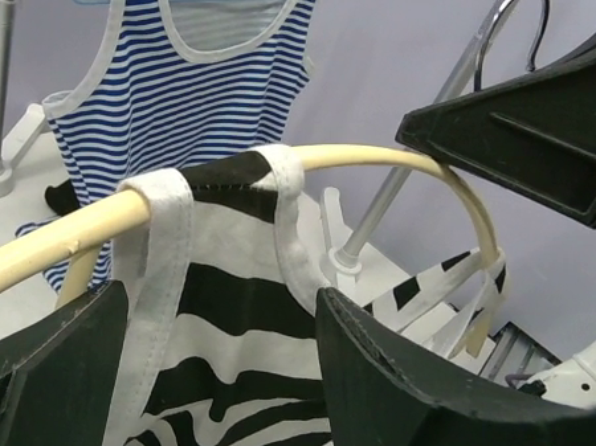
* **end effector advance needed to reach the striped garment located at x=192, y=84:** 37.1 centimetres
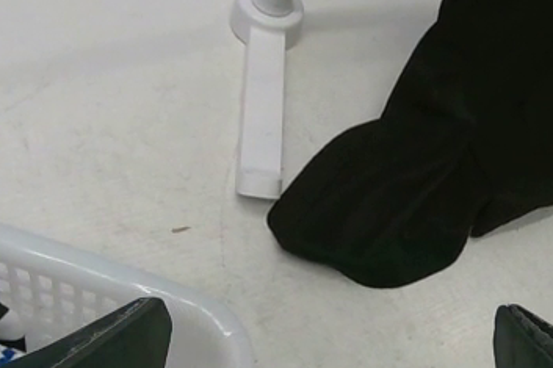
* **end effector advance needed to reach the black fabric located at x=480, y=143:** 29.0 centimetres
